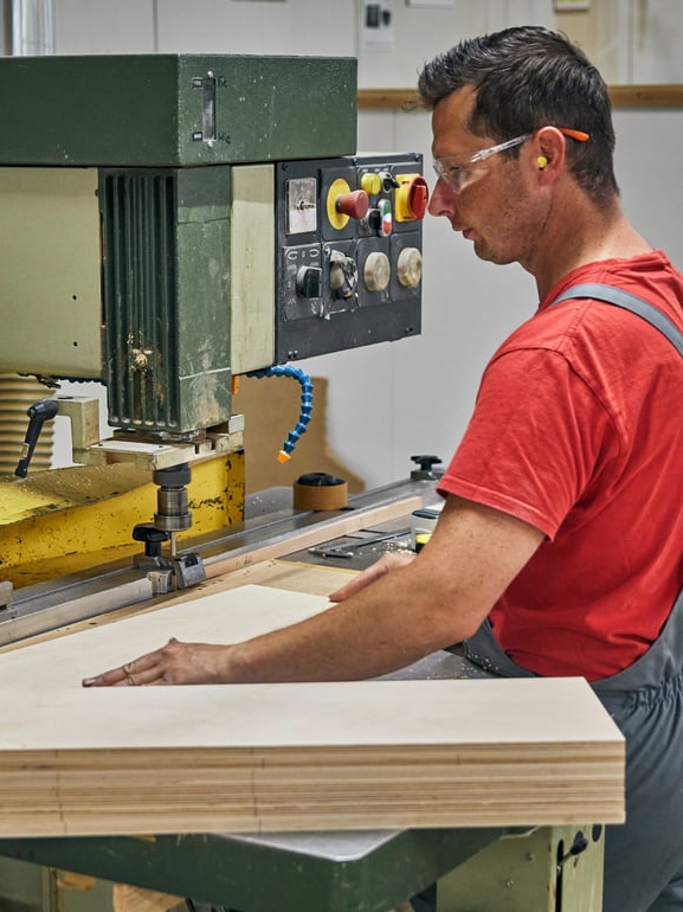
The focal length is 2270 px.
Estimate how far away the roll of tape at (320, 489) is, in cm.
304.6
